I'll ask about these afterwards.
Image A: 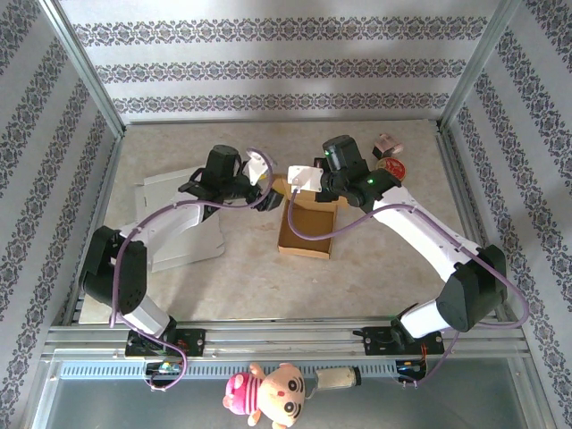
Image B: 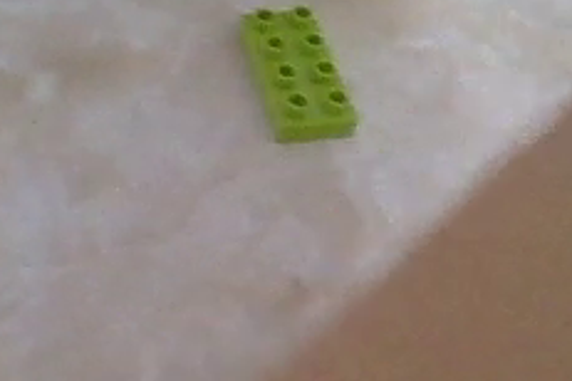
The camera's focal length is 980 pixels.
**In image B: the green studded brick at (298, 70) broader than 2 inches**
no

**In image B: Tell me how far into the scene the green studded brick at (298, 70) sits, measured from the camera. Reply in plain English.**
Along the camera's viewing axis, the green studded brick at (298, 70) is 15.0 inches out.

